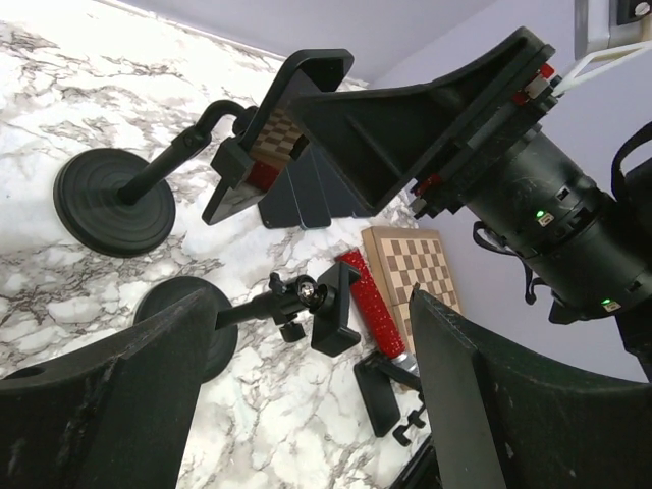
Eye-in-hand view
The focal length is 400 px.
1. Which one is more distant from the lens: the spot at pixel (209, 192) or the spot at pixel (386, 337)? Reply in plain English.
Of the spot at pixel (209, 192) and the spot at pixel (386, 337), the more distant from the viewpoint is the spot at pixel (386, 337).
2. The spot at pixel (542, 305) closer than 200cm to the lens? Write 1 for yes and 0 for no.
1
3. When you look at this photo, can you tell me which of the two, the spot at pixel (191, 378) or the spot at pixel (577, 83), is positioned farther away from the camera that took it? Reply in plain English.
Of the spot at pixel (191, 378) and the spot at pixel (577, 83), the more distant from the viewpoint is the spot at pixel (577, 83).
4. Which is closer to the camera if you compare the spot at pixel (385, 456) and the spot at pixel (270, 102)? Reply in plain English.
The spot at pixel (385, 456) and the spot at pixel (270, 102) differ in depth, and the closer of them is the spot at pixel (270, 102).
